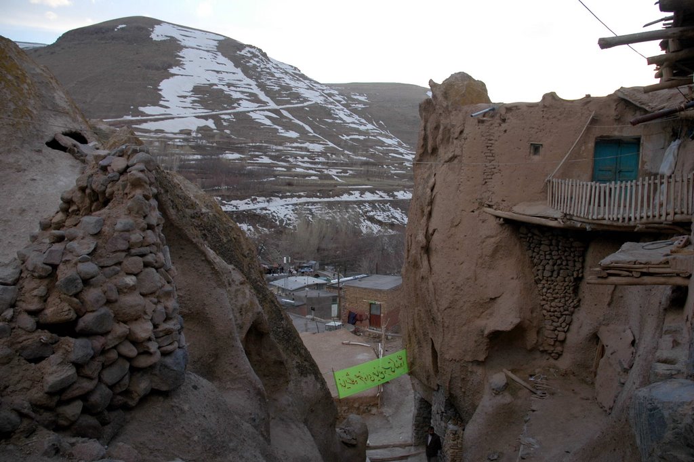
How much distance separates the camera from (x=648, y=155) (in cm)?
1074

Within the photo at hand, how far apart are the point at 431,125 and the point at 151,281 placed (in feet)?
35.2

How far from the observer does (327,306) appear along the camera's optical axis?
26031 millimetres

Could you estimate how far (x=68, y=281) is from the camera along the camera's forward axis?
331 cm

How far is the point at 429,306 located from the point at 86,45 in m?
82.4

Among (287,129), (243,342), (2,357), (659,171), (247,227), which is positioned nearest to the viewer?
(2,357)

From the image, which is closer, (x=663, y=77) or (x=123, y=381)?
(x=123, y=381)

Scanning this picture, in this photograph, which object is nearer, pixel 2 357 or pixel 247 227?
pixel 2 357

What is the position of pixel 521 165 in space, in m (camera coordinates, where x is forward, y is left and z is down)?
(11.40, -3.59, -1.35)

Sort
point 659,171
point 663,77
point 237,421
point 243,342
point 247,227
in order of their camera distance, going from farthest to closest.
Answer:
point 247,227
point 659,171
point 663,77
point 243,342
point 237,421

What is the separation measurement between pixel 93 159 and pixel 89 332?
178 centimetres

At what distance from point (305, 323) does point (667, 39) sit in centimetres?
1869

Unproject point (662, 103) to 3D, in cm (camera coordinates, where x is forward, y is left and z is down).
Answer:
(1025, -584, -236)

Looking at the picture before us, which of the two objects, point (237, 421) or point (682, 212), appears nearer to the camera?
point (237, 421)

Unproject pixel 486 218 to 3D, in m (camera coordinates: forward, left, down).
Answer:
(11.71, -2.94, -0.27)

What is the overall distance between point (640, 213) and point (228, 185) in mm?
30694

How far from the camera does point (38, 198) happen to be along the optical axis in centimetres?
639

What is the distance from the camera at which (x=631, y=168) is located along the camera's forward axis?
11.0m

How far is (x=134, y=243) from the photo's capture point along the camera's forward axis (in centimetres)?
377

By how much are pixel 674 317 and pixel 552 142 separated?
4953 millimetres

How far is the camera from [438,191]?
1270 centimetres

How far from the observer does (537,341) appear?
11.6m

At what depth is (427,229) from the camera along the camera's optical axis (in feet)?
42.0
